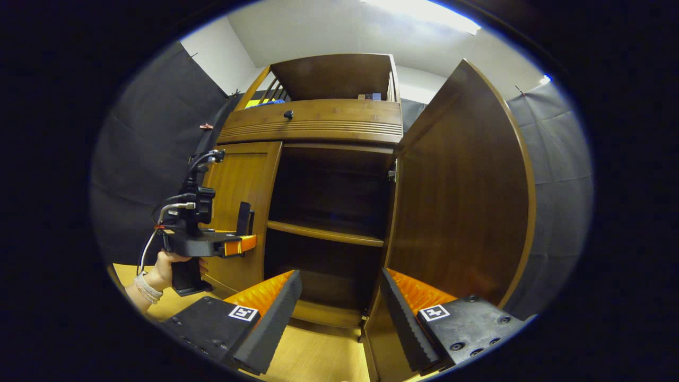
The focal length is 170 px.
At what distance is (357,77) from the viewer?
2.163 feet

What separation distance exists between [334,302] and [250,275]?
0.950 feet

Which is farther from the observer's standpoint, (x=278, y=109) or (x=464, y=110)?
(x=278, y=109)

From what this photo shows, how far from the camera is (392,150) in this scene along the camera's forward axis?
1.157 feet

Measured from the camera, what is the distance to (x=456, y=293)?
0.274 feet

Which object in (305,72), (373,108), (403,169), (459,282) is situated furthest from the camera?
(305,72)

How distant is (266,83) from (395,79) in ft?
6.413

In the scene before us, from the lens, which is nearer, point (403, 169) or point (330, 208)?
point (403, 169)

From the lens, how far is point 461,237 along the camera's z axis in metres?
0.104

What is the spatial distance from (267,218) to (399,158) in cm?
32.4

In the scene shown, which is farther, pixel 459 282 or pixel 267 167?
pixel 267 167

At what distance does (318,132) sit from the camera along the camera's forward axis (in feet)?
1.230

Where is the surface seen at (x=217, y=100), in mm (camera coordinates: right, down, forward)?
(-1020, -891, 910)

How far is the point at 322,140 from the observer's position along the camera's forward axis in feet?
1.235

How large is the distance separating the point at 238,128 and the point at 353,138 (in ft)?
1.212

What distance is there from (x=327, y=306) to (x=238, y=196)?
0.452m

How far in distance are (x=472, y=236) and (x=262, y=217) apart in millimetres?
390

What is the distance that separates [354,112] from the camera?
0.376 meters

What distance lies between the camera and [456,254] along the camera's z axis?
0.103 m

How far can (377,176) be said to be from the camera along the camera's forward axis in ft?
2.296

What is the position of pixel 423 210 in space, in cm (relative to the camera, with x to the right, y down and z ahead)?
(9.9, 2.1, 18.7)

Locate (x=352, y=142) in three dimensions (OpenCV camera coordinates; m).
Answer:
(0.027, -0.134, 0.365)

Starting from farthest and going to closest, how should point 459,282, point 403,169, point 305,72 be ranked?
point 305,72 > point 403,169 > point 459,282
